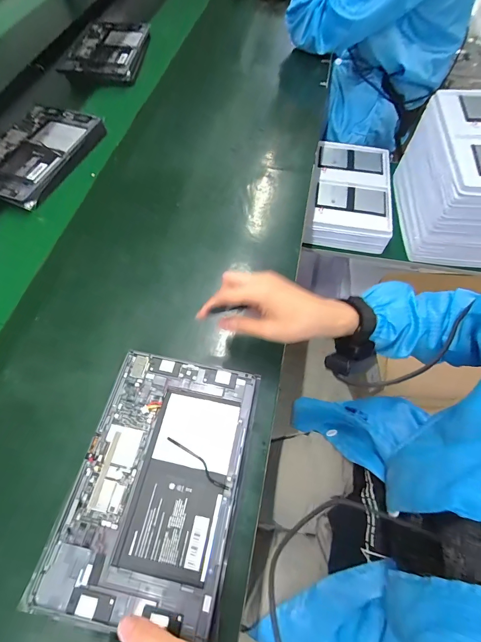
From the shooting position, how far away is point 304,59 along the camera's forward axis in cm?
81.9

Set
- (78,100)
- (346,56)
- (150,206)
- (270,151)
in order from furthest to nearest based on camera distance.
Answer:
(346,56)
(78,100)
(270,151)
(150,206)

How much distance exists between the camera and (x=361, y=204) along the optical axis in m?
0.793

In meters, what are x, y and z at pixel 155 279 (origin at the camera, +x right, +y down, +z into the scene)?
(-0.132, -0.064, 0.490)

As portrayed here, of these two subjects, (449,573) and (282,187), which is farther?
(282,187)

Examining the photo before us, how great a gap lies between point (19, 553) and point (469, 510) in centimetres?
43.5

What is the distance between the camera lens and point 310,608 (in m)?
0.418

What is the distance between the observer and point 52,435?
1.263 ft

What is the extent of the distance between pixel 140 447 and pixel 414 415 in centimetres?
39.0

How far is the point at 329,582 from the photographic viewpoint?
42.0 centimetres

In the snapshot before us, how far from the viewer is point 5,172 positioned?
557 mm

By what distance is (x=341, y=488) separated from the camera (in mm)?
494

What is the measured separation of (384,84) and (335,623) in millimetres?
1191

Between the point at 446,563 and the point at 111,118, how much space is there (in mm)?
1043

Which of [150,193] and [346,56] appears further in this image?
[346,56]

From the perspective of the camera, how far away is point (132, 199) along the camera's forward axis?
56.0 centimetres

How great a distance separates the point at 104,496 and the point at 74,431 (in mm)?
99

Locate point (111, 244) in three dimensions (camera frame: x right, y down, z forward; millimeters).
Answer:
(-209, -124, 512)

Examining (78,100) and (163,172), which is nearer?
(163,172)

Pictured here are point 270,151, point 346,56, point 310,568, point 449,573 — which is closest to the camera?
point 449,573

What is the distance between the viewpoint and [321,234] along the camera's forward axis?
2.564ft

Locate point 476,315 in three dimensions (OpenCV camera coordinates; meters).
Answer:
(0.270, -0.006, 0.360)

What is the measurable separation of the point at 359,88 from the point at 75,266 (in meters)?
0.944
